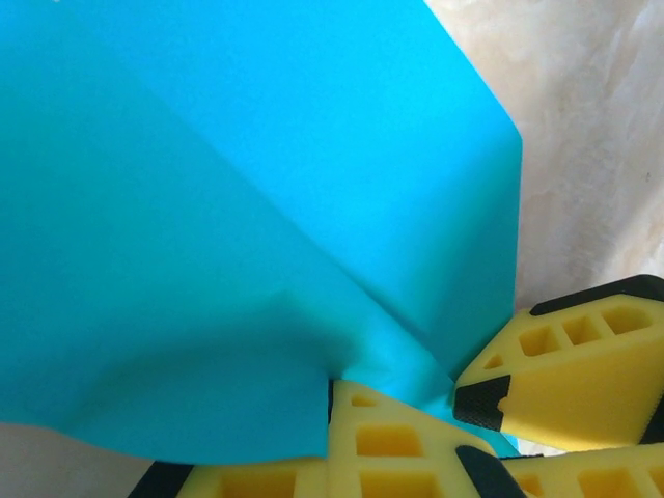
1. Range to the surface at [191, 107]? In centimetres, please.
About 6.2 centimetres from the camera.
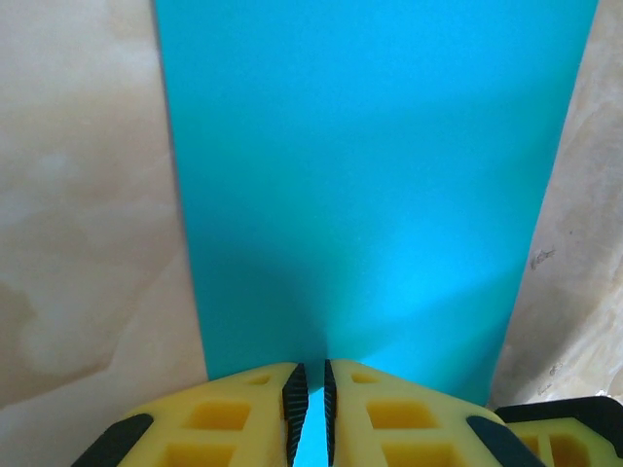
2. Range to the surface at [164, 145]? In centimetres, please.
About 6.1 centimetres from the camera.
